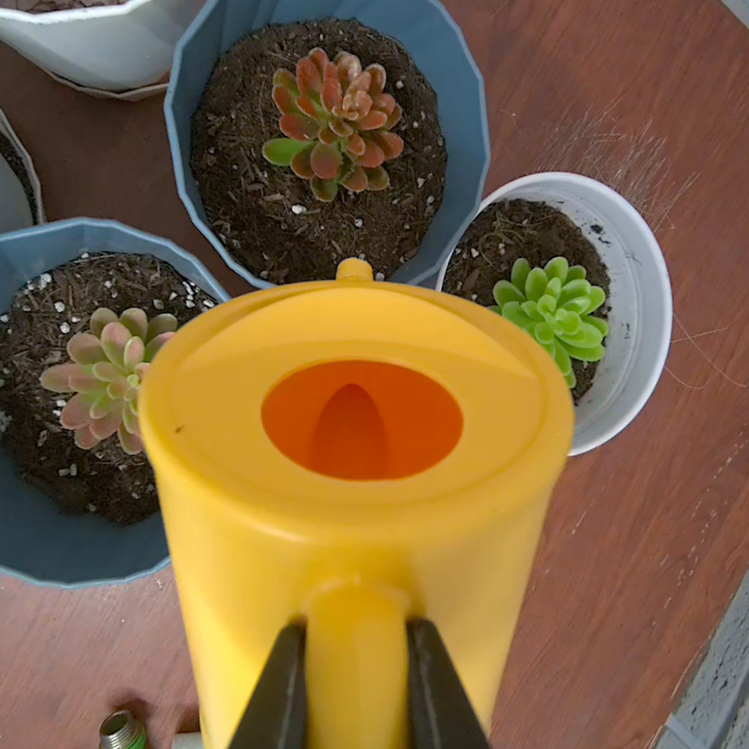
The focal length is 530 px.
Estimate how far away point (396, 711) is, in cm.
6.4
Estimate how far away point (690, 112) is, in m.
0.406
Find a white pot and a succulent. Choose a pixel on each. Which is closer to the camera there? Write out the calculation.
White pot: at (596, 207), depth: about 27.3 cm
Succulent: at (340, 113), depth: about 22.6 cm
Comparison: 22.6 < 27.3
Answer: succulent
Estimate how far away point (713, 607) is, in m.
0.456
